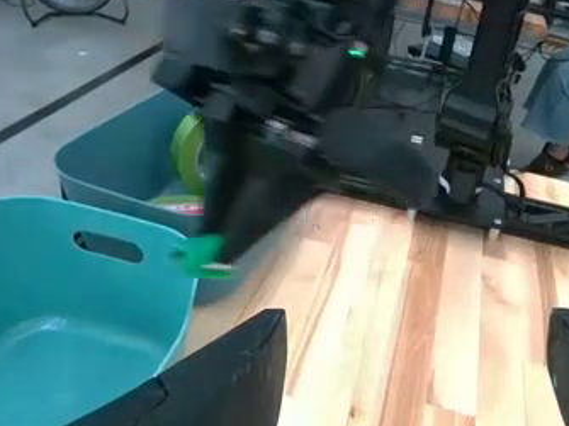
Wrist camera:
Prompt: Checking: how far is the surface at (11, 90) from my camera right now? A rough figure will do.
Response: 9 ft

Prompt: closer one? the surface at (72, 304) / the surface at (152, 60)
Response: The surface at (72, 304)

Prompt: Along the optical axis, what's the offset from the surface at (566, 75) to the surface at (43, 131)? A rough figure will do.
Response: 2 ft

Prompt: The surface at (563, 204) and the surface at (388, 386): which is further from the camera?
Response: The surface at (563, 204)

Prompt: How far from the surface at (43, 131) is the surface at (152, 60)? A rough figure will do.
Response: 3 ft

Prompt: Roughly how far is the surface at (566, 75) from the surface at (388, 386) in the actual scene? A rough figure will do.
Response: 6 ft

Prompt: Could you work out the distance between the surface at (563, 204) and the surface at (11, 90)? A rough figure will do.
Response: 9 ft

